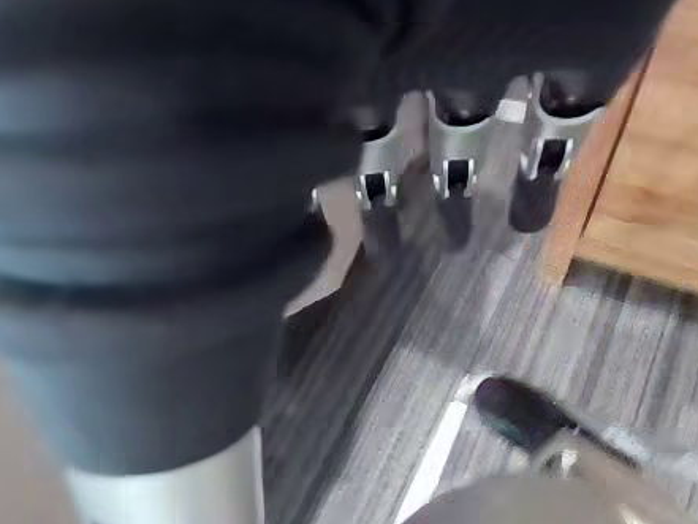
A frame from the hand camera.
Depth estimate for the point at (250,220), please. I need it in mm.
70 mm.

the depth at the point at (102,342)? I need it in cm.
6.8 cm.

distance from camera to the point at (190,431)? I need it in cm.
8.2 cm.

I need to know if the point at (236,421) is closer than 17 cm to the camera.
Yep.

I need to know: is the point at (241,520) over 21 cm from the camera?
Nope.

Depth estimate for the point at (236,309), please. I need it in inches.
2.9 in.

